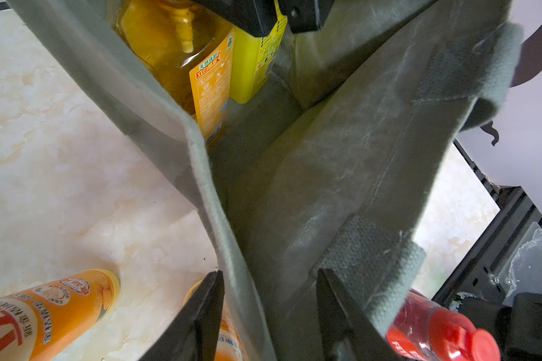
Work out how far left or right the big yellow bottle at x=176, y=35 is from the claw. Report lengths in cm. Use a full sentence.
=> The horizontal offset in the image from the tool tip to the big yellow bottle at x=176, y=35 is 6.9 centimeters left.
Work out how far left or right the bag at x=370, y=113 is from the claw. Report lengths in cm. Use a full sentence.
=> The horizontal offset in the image from the tool tip to the bag is 6.9 centimeters right.
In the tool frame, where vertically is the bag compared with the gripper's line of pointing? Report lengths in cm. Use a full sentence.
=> The gripper-frame vertical offset from the gripper line to the bag comes out to 5.2 centimeters up.
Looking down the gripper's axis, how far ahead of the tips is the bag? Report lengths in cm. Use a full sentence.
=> Ignoring sideways offset, the bag is ahead of the fingertips along the approach axis by 8.1 centimeters.
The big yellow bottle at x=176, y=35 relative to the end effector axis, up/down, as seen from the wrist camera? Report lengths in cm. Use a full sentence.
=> In the tool frame, the up-or-down offset from the tool line to the big yellow bottle at x=176, y=35 is 9.7 centimeters up.
